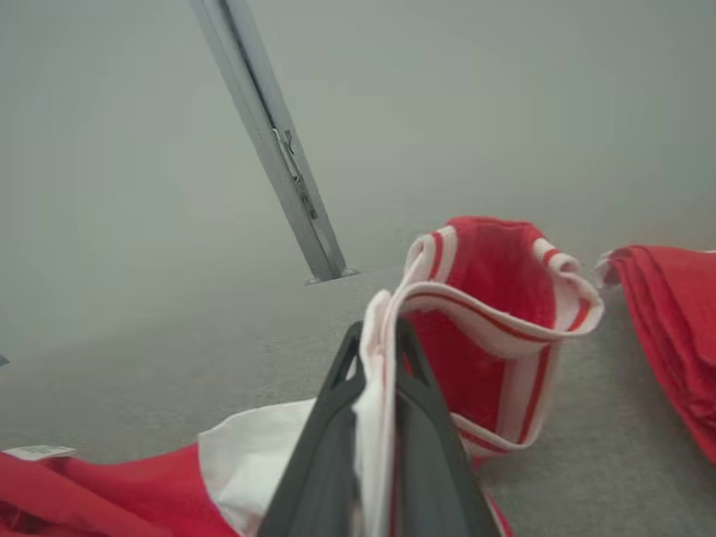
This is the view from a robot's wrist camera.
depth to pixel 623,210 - 0.570 m
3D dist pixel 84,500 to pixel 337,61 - 0.581 m
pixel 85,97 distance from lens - 0.646 m
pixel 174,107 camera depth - 0.629 m
